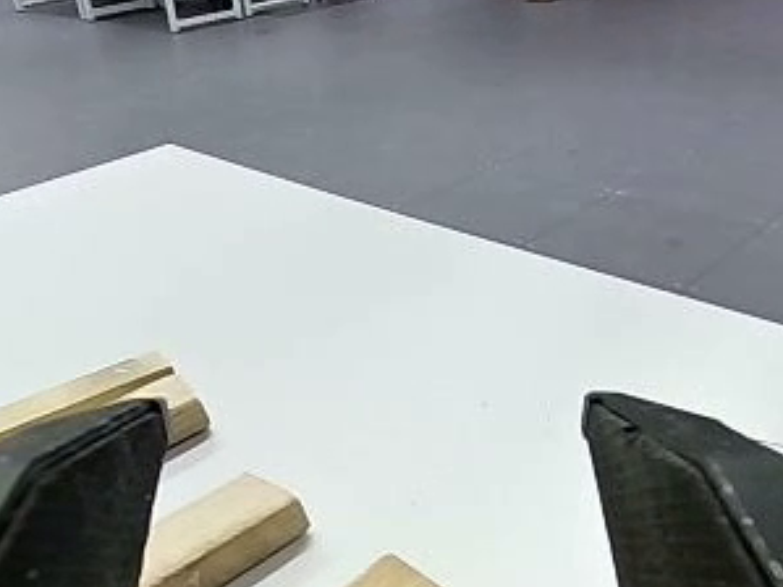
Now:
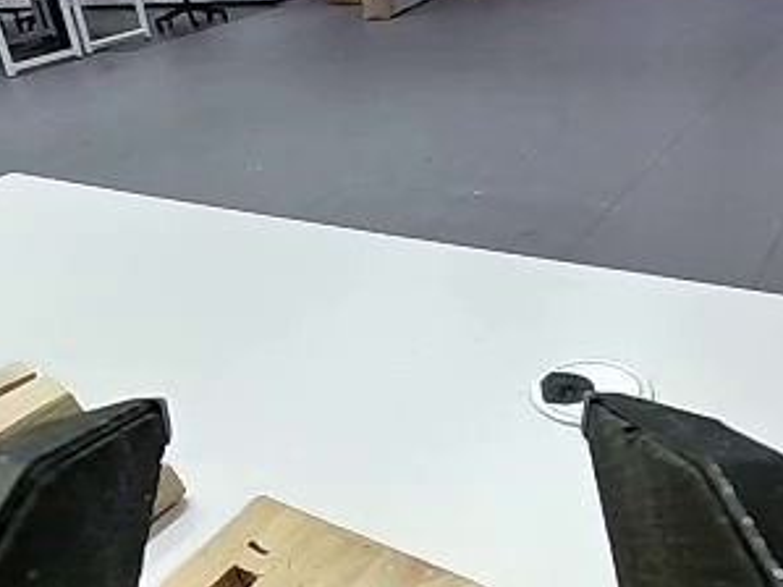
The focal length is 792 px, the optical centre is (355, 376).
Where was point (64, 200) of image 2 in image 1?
[212, 180]
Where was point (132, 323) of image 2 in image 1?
[268, 324]
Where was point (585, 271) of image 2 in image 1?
[768, 330]
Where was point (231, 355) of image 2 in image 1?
[366, 375]
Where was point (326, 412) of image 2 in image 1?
[462, 458]
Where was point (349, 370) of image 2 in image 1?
[491, 412]
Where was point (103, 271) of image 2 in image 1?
[244, 262]
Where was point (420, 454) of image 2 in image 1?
[564, 526]
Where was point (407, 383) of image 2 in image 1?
[554, 437]
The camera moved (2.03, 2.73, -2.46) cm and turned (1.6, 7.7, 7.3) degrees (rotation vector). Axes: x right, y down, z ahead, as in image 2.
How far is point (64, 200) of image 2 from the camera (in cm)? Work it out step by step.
Same point in image 1: (212, 180)
Lens distortion: small
Without the rotation = (212, 180) rotated by (-1.6, -7.7, -7.3) degrees = (77, 224)
Parallax in y = 224 - 200 = 24 px
Pixels from centre = 224 - 376 = -152 px
Depth = (focal length * move down - pixels from centre * move ahead) / parallax = (792 * 2.73 - (-152) * (-2.46)) / 24 = (2162.16 - 373.92) / 24 = 1788.24 / 24 = 74.5 cm
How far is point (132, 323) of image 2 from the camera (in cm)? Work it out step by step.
Same point in image 1: (268, 324)
Lens distortion: small
Without the rotation = (268, 324) rotated by (-1.6, -7.7, -7.3) degrees = (154, 364)
Parallax in y = 364 - 323 = 41 px
Pixels from centre = 364 - 376 = -12 px
Depth = (focal length * move down - pixels from centre * move ahead) / parallax = (792 * 2.73 - (-12) * (-2.46)) / 41 = (2162.16 - 29.52) / 41 = 2132.64 / 41 = 52.0 cm
